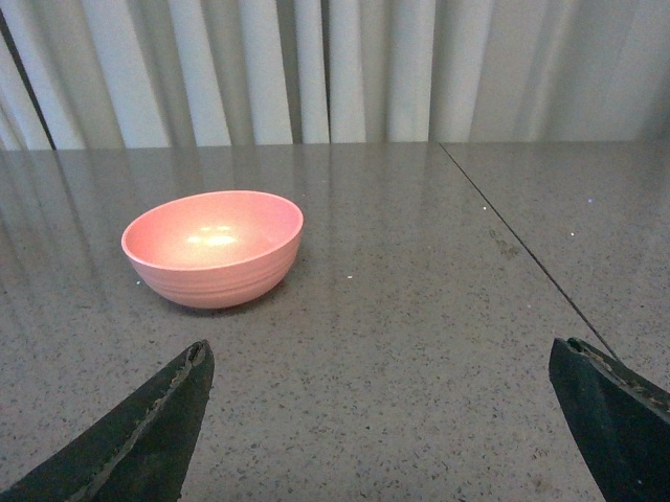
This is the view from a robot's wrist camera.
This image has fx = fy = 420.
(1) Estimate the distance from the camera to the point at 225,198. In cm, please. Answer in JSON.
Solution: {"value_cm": 39}
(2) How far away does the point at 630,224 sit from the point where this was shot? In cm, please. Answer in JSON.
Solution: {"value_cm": 44}
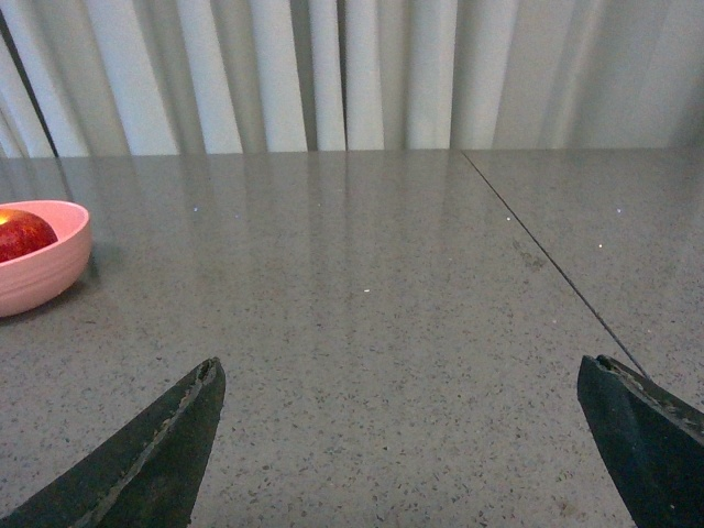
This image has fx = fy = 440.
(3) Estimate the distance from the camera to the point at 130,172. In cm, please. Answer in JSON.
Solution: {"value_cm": 67}
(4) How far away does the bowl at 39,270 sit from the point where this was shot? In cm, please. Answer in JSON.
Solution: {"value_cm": 31}
